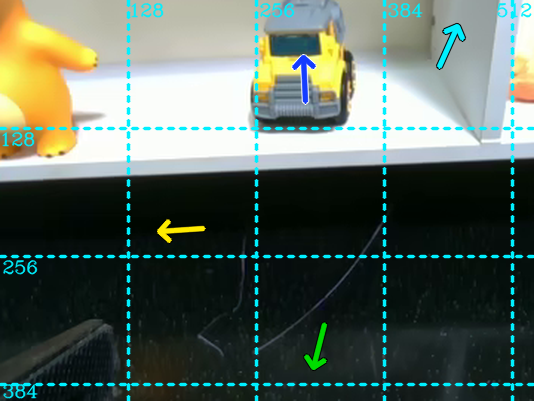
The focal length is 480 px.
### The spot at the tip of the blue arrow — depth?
0.312 m

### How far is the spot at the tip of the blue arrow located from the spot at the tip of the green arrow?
0.193 m

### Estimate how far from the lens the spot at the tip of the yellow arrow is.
0.418 m

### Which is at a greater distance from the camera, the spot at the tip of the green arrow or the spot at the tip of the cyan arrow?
the spot at the tip of the cyan arrow

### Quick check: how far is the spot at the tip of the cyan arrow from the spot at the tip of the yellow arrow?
0.284 m

